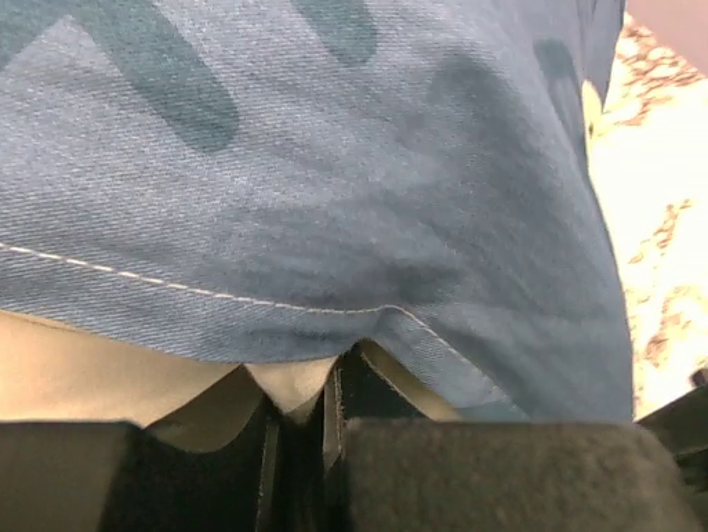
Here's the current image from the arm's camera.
the pillowcase at x=305, y=170 depth - 7.8 cm
point x=349, y=24 depth from viewpoint - 7.7 cm
depth of point x=378, y=263 - 8.7 cm
closer one (point x=84, y=71, point x=508, y=102) - Point x=84, y=71
distance camera to point x=509, y=118 - 9.1 cm
point x=523, y=138 z-depth - 9.3 cm
